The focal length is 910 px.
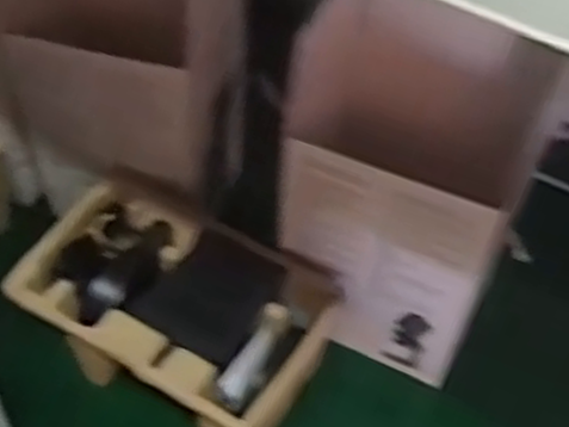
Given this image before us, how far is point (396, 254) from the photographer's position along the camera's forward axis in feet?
2.189

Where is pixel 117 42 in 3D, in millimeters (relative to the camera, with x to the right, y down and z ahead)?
(-150, -152, 823)

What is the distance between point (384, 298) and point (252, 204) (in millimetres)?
246

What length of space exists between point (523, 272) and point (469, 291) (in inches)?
8.20

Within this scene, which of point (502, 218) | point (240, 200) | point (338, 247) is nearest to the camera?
point (502, 218)

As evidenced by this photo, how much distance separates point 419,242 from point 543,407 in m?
0.288

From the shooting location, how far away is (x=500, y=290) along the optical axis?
2.840ft

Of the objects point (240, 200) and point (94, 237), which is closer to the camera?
point (94, 237)

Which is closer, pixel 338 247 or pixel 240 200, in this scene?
pixel 338 247

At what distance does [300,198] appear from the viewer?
666 millimetres

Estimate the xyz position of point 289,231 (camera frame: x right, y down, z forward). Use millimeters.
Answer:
(3, 15, 703)

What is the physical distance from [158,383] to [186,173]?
0.626ft

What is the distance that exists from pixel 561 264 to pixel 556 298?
0.104ft

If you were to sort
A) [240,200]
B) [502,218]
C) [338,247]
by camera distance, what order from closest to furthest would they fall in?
[502,218] → [338,247] → [240,200]

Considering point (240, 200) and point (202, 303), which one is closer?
point (202, 303)

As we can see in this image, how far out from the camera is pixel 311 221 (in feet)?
2.208

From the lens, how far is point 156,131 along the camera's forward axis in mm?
726

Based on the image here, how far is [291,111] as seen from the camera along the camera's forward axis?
63.3cm

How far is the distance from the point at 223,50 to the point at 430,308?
259 mm

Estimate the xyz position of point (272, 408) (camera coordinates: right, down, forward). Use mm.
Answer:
(-9, 148, 682)

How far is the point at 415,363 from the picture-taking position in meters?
0.758

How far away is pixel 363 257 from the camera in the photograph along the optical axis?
2.237ft

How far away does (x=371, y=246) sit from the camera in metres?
0.671
